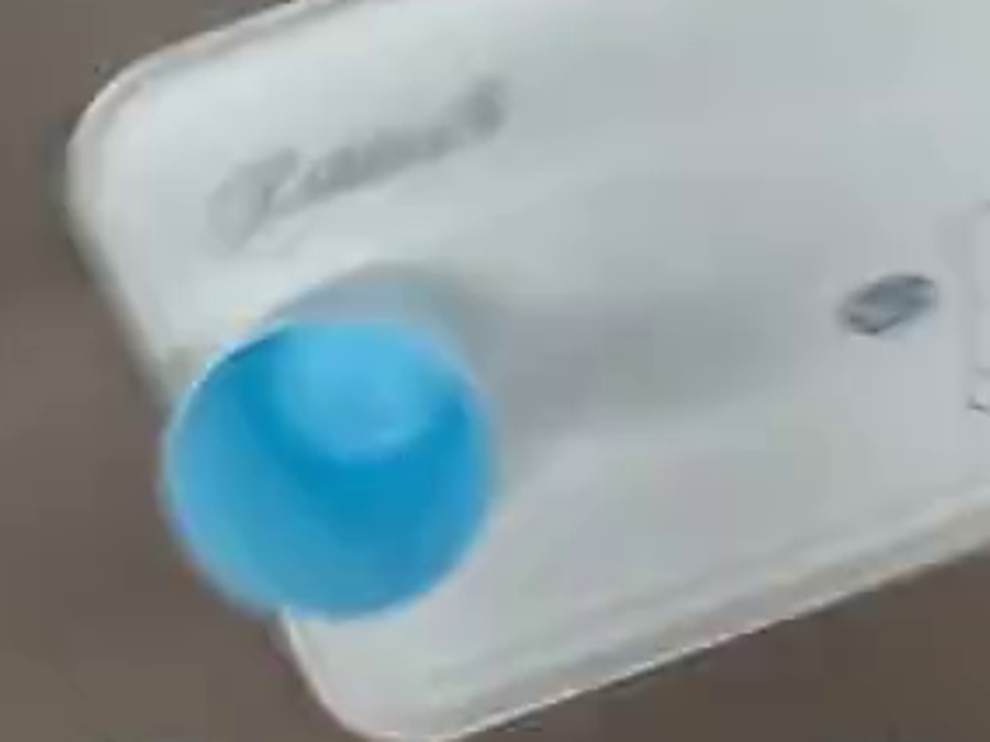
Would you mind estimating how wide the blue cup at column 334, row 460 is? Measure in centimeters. Roughly 7.8 centimeters
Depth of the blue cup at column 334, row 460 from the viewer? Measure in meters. Roughly 0.385 meters
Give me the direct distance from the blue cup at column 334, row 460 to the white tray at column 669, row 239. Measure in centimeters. Roughly 11.5 centimeters
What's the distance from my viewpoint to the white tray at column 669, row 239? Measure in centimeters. Roughly 39.0 centimeters
